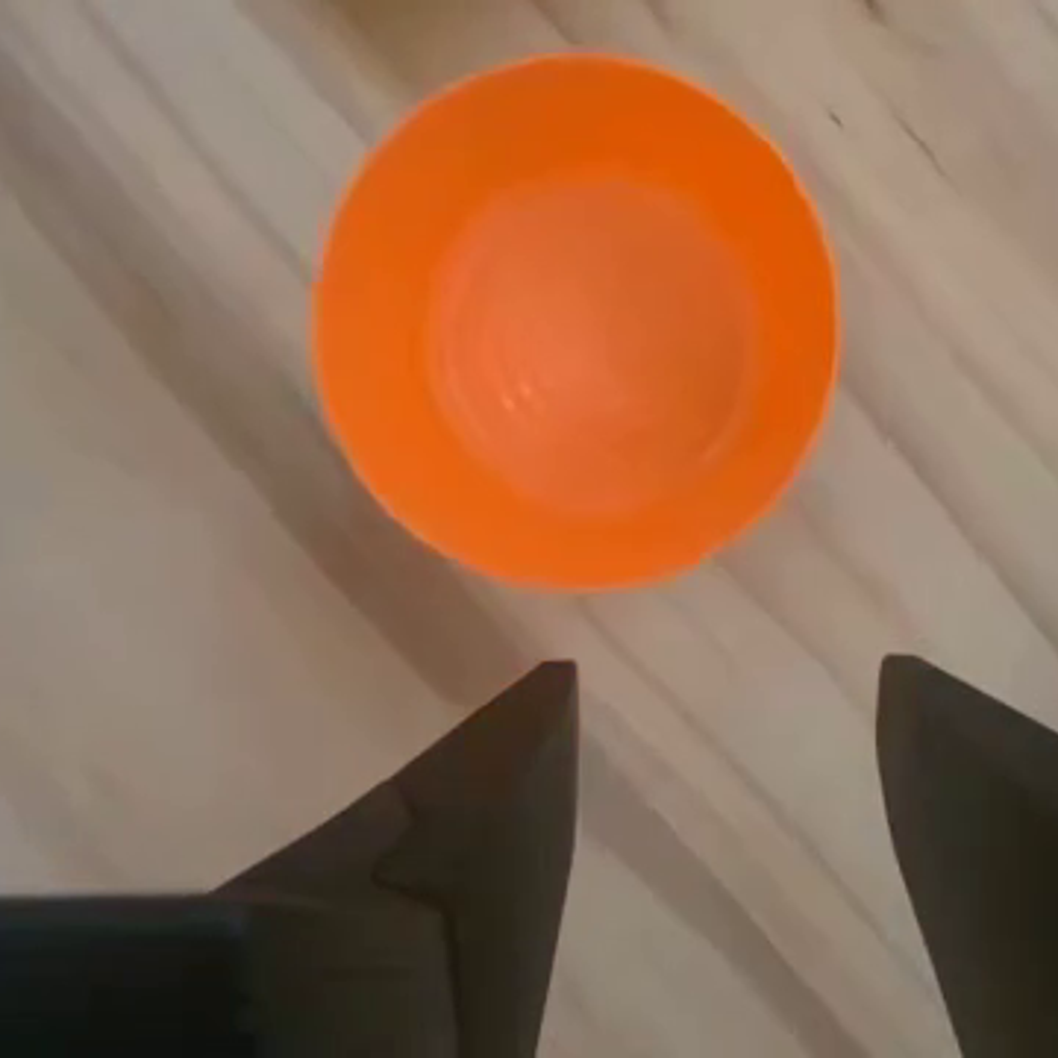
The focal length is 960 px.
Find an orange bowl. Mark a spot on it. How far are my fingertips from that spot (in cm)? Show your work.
Where the fingertips would meet: pixel (737, 699), depth ≈ 10.9 cm
Orange bowl: pixel (577, 283), depth ≈ 25.6 cm
Ahead = object depth − fingertip depth = 25.6 − 10.9 = 14.7 cm
Right of the fingertips ≈ -2.9 cm
Down from the fingertips ≈ -8.6 cm
Straight-line distance = √(ahead² + right² + down²) = √(14.7² + (-2.9)² + (-8.6)²) = 17.3 cm
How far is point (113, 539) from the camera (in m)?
0.274
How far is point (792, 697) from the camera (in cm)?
26.8
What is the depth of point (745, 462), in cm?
23.9
